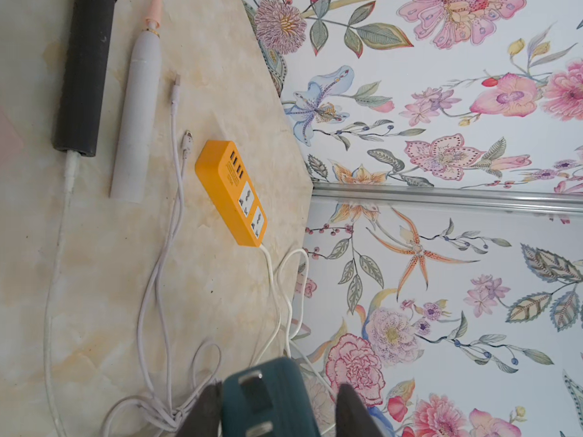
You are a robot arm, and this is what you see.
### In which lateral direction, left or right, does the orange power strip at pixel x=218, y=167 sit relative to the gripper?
left

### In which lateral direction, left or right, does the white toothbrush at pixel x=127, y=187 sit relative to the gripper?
left

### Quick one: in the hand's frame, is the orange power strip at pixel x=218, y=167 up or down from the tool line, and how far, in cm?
2.6 centimetres down

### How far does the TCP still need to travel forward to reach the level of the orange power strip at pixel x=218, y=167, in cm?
28.1 centimetres

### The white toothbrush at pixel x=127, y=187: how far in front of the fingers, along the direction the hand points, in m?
0.178 metres

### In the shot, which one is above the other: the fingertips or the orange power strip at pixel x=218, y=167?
the orange power strip at pixel x=218, y=167

